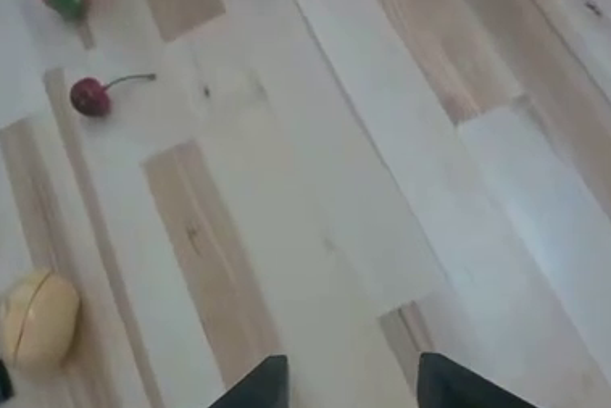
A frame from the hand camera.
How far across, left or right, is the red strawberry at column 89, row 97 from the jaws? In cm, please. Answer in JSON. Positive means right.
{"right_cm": -14.7}
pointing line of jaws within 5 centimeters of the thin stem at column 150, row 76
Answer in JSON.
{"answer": false}
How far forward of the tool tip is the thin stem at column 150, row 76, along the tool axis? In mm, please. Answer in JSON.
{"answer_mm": 273}
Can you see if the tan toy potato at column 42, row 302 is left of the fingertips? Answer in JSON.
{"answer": true}
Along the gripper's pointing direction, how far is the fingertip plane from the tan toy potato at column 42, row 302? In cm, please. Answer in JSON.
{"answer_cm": 16.2}
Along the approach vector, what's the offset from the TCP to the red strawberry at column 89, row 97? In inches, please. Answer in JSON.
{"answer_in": 9.9}
